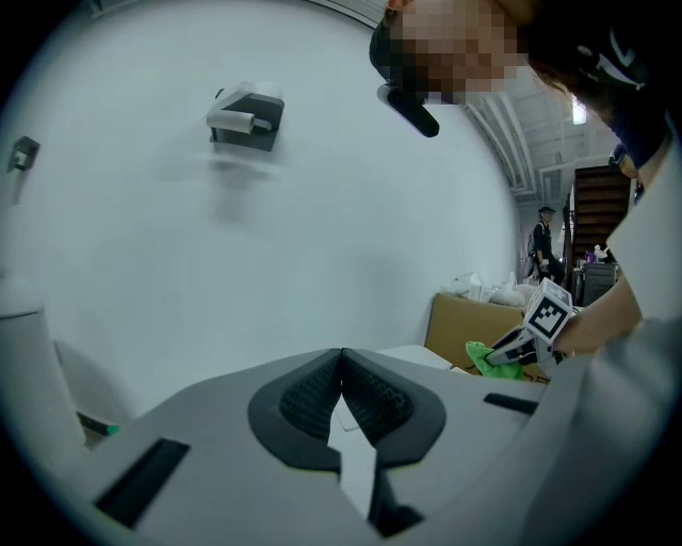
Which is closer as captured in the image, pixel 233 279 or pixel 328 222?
pixel 233 279

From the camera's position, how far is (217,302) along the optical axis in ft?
1.147

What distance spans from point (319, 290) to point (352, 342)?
220 millimetres

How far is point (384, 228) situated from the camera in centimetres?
54.7

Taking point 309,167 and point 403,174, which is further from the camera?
point 403,174

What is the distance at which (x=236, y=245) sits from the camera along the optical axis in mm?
364

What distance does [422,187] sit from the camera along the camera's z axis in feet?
2.060

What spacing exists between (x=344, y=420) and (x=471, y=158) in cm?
162.2

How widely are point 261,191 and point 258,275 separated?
8.94 inches

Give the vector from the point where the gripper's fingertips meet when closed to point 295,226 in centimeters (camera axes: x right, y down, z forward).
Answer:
(-14.0, -17.7, 31.5)

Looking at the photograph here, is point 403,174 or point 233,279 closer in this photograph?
point 233,279

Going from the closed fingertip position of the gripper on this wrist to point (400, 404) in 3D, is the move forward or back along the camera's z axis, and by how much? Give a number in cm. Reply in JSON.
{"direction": "back", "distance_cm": 5.5}

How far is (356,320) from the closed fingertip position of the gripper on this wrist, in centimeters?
42.6

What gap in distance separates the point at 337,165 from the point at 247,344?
1.973ft

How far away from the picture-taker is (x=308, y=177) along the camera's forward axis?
43.0 cm

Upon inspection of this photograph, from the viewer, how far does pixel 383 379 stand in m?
0.065

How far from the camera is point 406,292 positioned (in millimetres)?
609

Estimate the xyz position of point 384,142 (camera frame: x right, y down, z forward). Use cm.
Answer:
(16.4, -51.9, 53.5)

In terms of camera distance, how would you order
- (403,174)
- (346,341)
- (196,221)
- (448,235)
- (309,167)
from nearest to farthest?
(196,221), (309,167), (346,341), (403,174), (448,235)

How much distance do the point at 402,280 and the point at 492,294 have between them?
404 mm

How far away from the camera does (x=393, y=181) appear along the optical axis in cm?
55.9

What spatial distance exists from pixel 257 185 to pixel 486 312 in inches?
34.57

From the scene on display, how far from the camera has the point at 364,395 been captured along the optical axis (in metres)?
0.077

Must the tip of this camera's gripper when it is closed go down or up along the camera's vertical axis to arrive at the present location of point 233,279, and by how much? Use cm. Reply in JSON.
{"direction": "up", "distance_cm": 3.1}

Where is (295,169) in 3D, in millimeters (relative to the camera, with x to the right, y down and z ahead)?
(-139, -298, 412)

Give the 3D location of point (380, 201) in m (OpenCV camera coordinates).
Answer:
(0.133, -0.250, 0.537)

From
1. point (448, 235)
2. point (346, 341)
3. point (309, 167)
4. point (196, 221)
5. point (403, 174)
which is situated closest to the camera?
point (196, 221)
